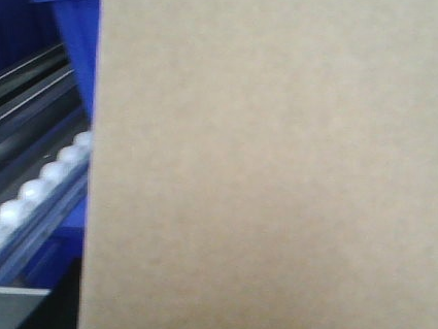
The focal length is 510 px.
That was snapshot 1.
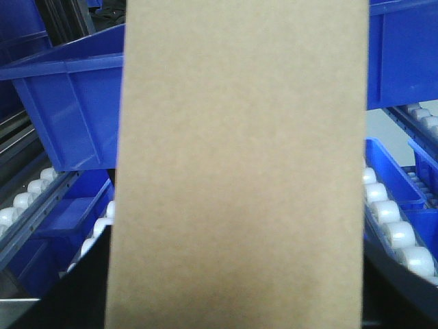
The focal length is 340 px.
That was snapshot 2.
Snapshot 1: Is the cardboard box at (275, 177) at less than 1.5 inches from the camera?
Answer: No
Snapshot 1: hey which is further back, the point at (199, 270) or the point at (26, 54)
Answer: The point at (26, 54)
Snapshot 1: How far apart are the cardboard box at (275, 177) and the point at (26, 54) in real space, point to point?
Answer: 34.4 inches
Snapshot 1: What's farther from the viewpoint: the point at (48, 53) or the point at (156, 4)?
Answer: The point at (48, 53)
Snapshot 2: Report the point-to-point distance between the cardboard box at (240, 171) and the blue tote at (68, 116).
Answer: 18.9 inches
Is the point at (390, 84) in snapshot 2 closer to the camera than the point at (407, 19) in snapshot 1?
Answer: No
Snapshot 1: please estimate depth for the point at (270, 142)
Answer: 3.1 inches
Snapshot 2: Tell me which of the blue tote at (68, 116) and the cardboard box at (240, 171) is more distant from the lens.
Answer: The blue tote
